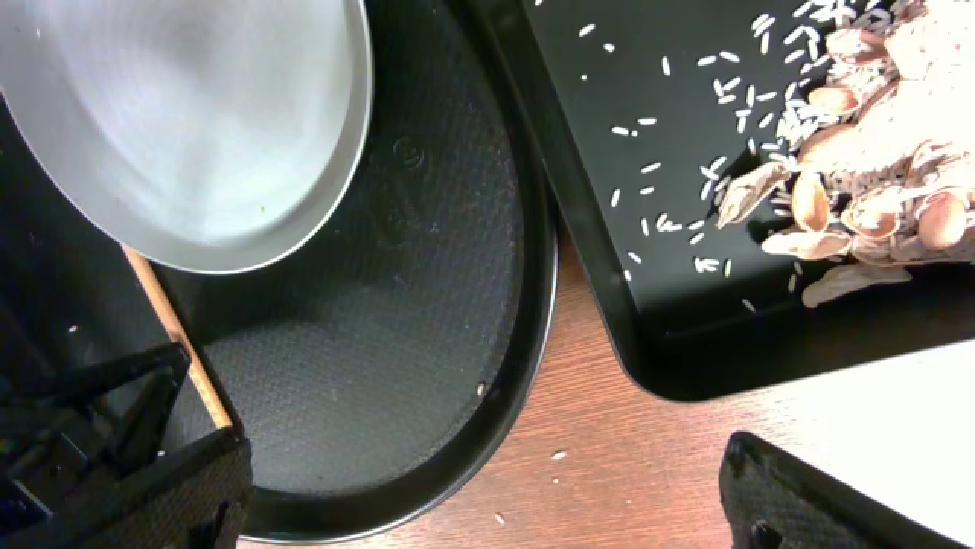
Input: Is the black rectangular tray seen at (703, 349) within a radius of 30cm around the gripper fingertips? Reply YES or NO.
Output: YES
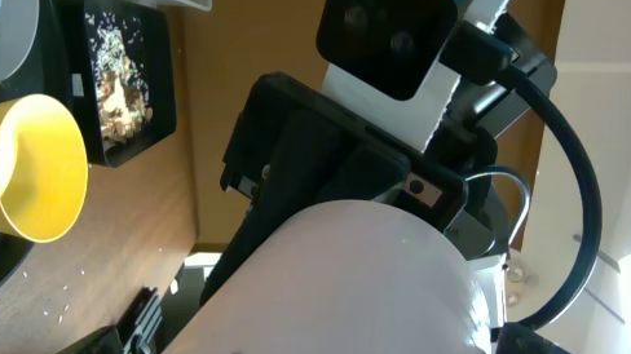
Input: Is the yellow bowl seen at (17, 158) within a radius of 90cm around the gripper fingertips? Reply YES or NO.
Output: YES
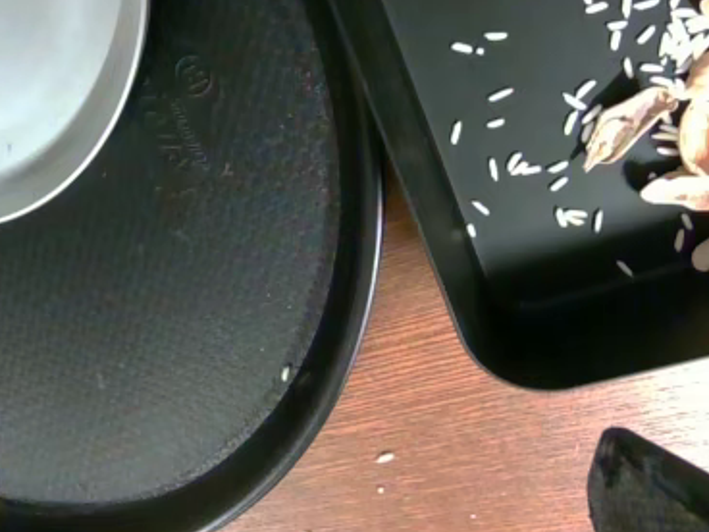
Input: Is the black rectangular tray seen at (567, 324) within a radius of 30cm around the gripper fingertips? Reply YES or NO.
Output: YES
